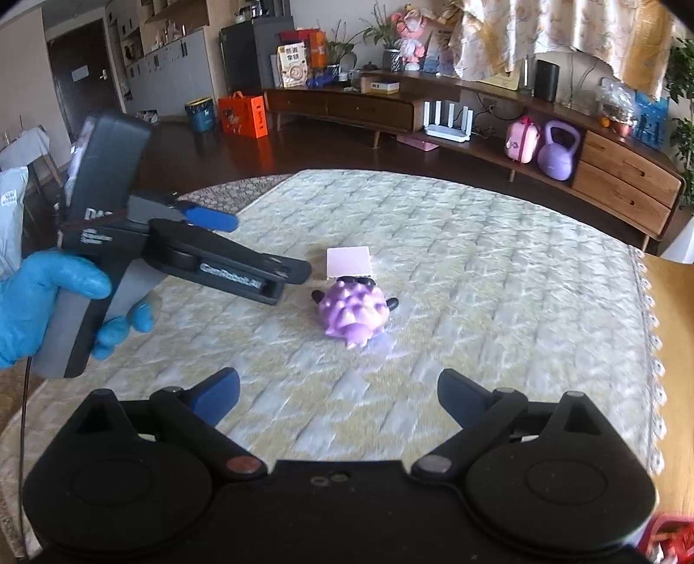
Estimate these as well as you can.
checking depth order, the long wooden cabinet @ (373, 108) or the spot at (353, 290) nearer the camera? the spot at (353, 290)
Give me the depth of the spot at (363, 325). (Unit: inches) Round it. ~9 inches
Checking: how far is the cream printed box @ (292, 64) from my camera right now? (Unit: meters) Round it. ~1.76 meters
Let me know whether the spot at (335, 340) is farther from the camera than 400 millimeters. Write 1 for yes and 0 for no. 0
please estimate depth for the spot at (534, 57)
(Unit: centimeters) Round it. ~101 centimeters
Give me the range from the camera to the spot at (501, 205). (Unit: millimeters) ~390 millimeters
